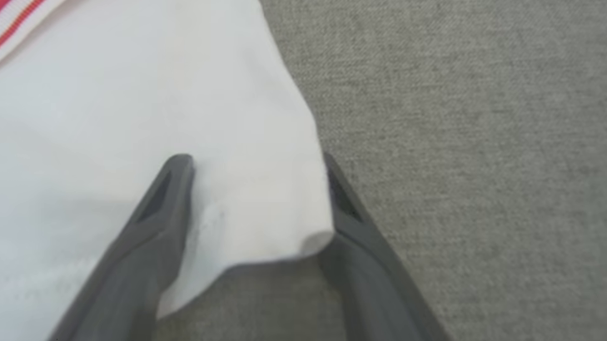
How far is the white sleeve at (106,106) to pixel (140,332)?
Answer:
Around 68 mm, point to point.
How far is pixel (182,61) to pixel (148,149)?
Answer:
Around 29 mm, point to point.
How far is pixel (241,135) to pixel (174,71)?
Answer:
Around 31 mm, point to point.
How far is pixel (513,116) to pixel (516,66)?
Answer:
Around 16 mm, point to point.
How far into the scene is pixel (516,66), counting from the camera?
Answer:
Approximately 111 mm.
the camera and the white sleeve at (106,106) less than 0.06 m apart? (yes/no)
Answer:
No.
